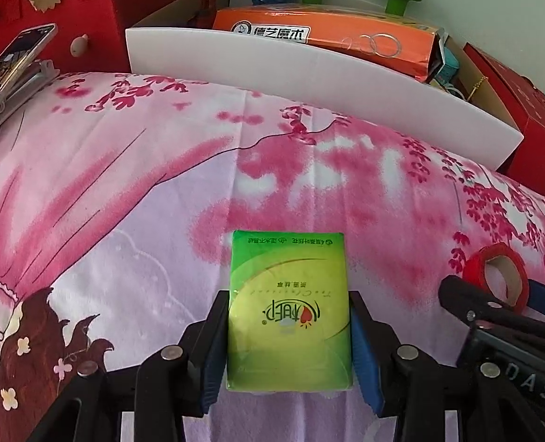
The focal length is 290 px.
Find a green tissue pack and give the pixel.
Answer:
(288, 311)

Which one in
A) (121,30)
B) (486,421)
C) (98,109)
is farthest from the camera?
(121,30)

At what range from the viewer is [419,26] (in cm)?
19.0

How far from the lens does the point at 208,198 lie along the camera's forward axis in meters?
0.153

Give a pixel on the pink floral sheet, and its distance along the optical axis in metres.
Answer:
[146,193], 0.150 metres

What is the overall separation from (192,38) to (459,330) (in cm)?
29.2

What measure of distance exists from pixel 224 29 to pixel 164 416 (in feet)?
1.078

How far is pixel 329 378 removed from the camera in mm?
90

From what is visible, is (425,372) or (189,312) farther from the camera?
(189,312)

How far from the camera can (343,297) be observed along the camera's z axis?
0.336ft

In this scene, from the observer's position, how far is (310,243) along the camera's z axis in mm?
113

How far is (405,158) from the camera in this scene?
0.198m

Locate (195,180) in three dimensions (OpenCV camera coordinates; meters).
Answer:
(-0.044, -0.023, 0.158)

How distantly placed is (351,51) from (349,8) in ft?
0.459

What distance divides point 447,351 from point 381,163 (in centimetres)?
12.9

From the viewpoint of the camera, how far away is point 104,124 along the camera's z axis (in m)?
0.176

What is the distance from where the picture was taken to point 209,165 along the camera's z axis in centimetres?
16.5

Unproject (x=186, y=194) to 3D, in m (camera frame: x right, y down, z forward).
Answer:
(-0.047, -0.015, 0.153)

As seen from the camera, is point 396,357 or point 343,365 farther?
point 343,365
